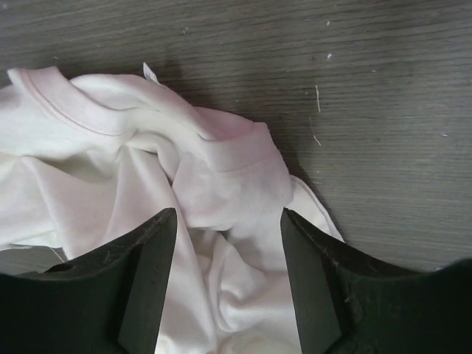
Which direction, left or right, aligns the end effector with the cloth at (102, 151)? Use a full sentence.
To center on the cloth, the arm must translate left.
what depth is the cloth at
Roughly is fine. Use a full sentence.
The range from the camera to the cloth is 8 inches.
